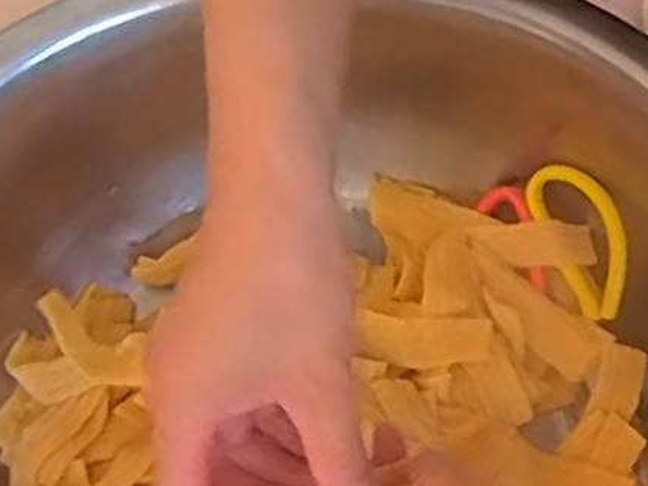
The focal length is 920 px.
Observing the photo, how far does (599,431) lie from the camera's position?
534 millimetres

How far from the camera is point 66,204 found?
0.605 m

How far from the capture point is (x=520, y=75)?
0.774 m

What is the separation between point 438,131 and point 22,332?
0.361 meters

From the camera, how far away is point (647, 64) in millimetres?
469

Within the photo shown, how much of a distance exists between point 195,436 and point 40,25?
0.973 feet

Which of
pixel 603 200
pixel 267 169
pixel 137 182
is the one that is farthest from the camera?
pixel 137 182

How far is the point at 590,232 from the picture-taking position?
569 millimetres

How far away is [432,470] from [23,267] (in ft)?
1.189

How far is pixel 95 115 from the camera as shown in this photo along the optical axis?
593mm

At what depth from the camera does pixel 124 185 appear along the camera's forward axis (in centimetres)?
61.4

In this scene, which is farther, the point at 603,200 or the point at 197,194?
the point at 197,194

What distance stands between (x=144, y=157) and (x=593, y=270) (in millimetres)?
295

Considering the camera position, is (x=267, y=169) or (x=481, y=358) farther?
(x=481, y=358)

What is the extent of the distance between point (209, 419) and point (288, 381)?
3.0 cm

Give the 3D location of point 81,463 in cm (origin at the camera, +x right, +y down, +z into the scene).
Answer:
(-14.0, 12.9, 55.0)

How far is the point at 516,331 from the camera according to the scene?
55.8 cm

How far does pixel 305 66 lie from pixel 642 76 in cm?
22.7

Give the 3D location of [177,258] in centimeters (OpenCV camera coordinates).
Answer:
(-9.3, 1.1, 61.4)

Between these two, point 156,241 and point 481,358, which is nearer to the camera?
point 481,358

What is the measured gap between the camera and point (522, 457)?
542 mm

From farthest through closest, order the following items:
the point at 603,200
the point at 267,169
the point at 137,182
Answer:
the point at 137,182 > the point at 603,200 > the point at 267,169

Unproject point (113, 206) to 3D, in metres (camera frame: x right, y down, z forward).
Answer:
(-0.133, -0.022, 0.616)
